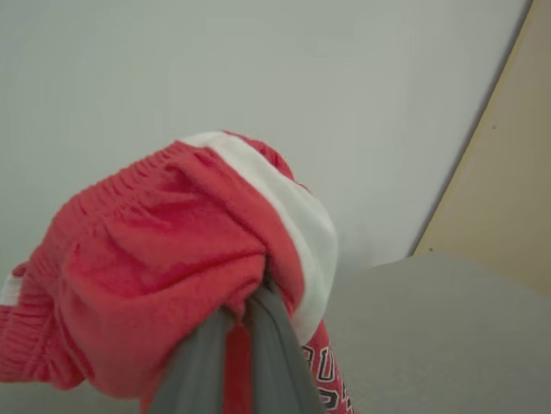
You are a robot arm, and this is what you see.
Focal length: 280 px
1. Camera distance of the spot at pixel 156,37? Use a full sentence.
The spot at pixel 156,37 is at a depth of 35.3 centimetres.
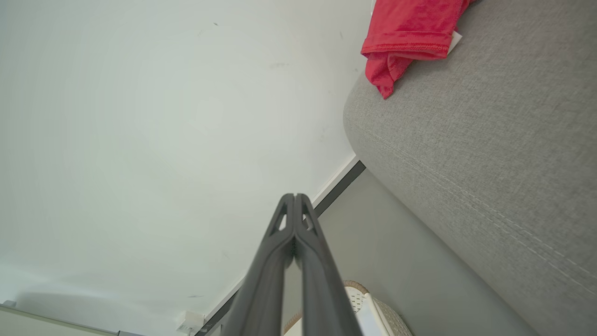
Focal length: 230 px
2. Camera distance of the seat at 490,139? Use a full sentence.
The seat at 490,139 is at a depth of 17.3 centimetres.
